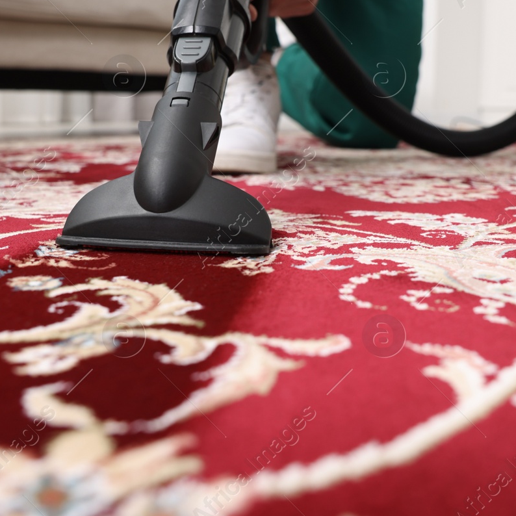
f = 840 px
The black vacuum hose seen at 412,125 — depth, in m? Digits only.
1.27
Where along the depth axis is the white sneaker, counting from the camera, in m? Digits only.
1.16
